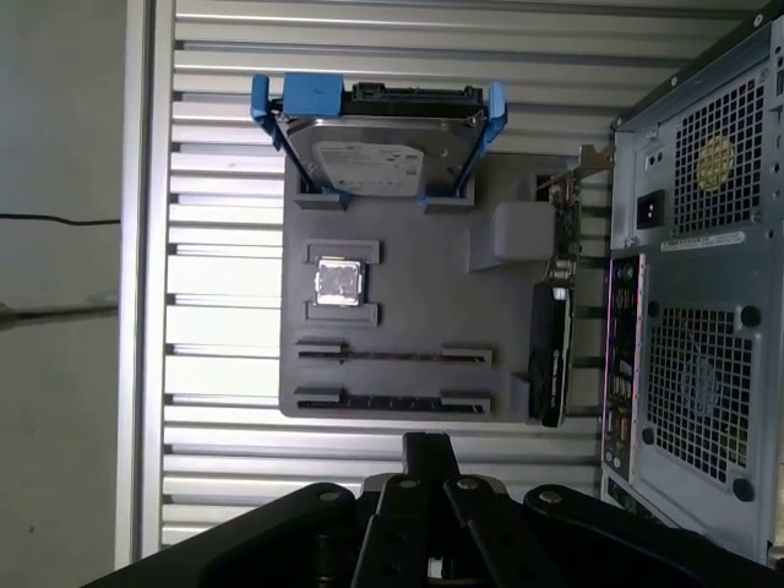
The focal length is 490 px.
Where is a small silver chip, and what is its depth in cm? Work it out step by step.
Position in the image: (338, 276)
Endpoints: (315, 280), (362, 284)
Size in the image = sqrt((362 - 315)^2 + (284 - 280)^2) = 47 px
True size: about 3.5 cm
Distance from the camera = focal length * true size / size in the image = 490 * 3.5 / 47 = 36.5 cm
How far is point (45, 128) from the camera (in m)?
1.17
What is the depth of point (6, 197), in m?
1.17
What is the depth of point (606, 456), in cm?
36.3
